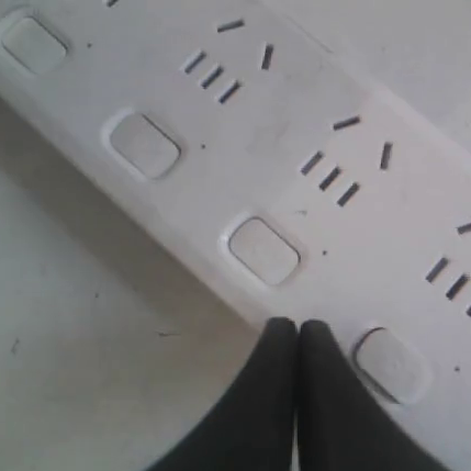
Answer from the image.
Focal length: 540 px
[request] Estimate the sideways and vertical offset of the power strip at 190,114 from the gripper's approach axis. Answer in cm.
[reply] left: 2.8cm, up: 5.4cm
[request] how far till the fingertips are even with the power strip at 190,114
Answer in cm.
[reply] approximately 4.1cm
